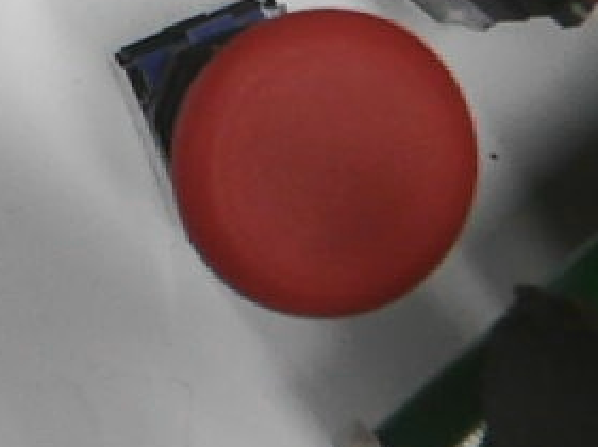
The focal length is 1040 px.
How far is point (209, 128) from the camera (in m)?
0.125
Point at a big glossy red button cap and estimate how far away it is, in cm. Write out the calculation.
Position in the image: (322, 152)
Edges: (216, 271), (432, 54)
Size in pixels = √((432 - 216)² + (271 - 54)²) = 306 px
True size ≈ 3.8 cm
Depth = focal length × true size / size in pixels = 1040 × 3.8 / 306 = 12.9 cm
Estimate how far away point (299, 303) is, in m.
0.129
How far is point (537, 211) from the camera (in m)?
0.211
